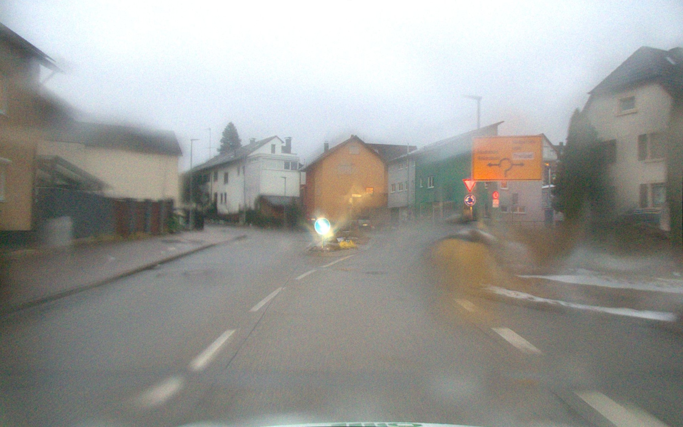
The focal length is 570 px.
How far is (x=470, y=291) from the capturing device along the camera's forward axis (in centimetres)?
1178

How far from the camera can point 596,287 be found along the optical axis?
990 cm

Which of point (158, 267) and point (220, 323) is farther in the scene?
point (158, 267)

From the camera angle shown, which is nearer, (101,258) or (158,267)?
(158,267)

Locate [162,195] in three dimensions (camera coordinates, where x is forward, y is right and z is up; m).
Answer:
(38.94, -12.51, 0.97)

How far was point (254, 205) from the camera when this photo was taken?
61399 millimetres

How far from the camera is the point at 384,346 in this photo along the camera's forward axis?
682cm

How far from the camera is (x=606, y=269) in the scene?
13.1 m

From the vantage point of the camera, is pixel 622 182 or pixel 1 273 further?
pixel 622 182

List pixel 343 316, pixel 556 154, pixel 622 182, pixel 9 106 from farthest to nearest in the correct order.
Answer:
pixel 622 182 → pixel 9 106 → pixel 556 154 → pixel 343 316

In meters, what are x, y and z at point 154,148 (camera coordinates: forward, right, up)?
(39.04, -13.08, 3.97)

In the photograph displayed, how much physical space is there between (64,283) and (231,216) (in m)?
54.0

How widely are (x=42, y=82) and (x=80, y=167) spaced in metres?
18.4

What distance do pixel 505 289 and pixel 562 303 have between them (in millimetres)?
2064

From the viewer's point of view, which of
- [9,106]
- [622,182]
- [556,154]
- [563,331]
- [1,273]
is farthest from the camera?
[622,182]

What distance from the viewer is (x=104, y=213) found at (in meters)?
23.8

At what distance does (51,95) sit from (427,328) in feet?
55.5

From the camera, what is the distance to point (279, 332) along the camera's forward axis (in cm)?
763

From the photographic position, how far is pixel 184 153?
130ft

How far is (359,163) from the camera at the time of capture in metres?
77.3

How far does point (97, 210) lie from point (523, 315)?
1893cm

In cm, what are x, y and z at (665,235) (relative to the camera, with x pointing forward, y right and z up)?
(1419, 787, -59)

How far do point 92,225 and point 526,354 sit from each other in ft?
65.6
